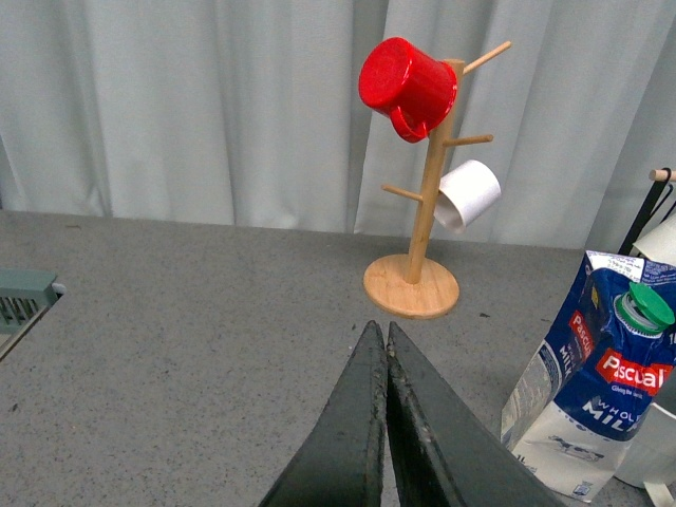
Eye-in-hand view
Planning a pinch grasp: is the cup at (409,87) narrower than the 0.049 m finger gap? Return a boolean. false
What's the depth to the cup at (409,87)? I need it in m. 0.370 m.
